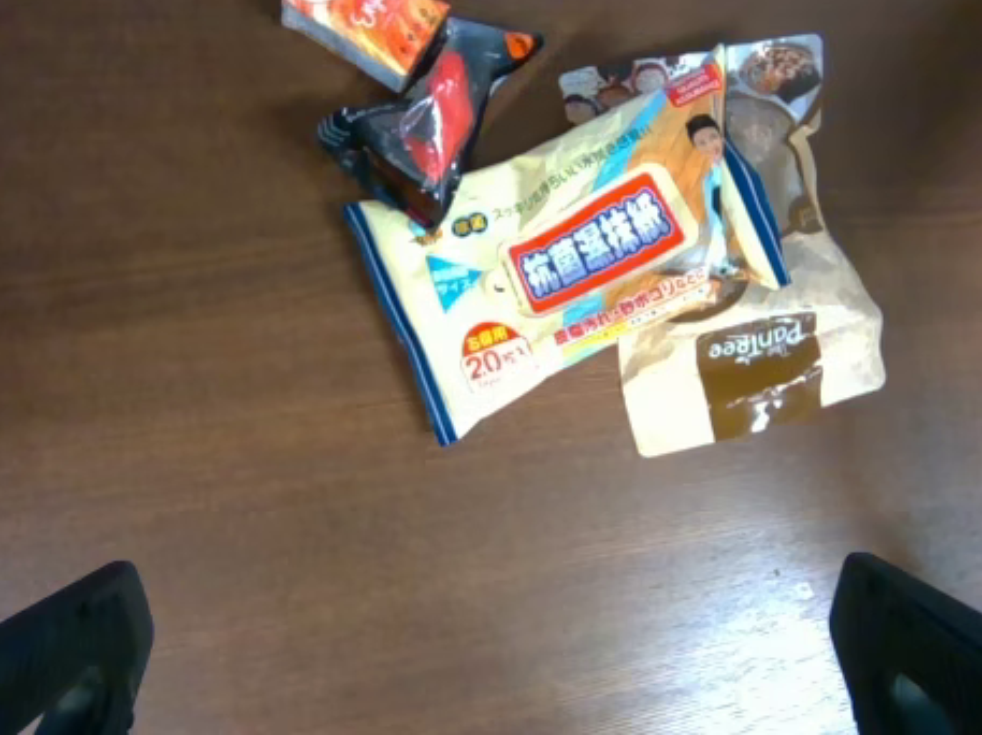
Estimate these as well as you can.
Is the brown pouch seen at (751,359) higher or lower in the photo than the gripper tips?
higher
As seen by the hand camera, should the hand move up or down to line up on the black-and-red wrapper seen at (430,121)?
up
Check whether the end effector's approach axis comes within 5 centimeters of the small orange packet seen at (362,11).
no
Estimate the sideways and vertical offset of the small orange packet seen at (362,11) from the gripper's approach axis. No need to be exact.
7 centimeters to the left / 7 centimeters up
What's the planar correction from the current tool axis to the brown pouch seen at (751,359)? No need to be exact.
14 centimeters to the right / 11 centimeters down
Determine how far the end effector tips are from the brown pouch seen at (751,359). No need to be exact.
33 centimeters
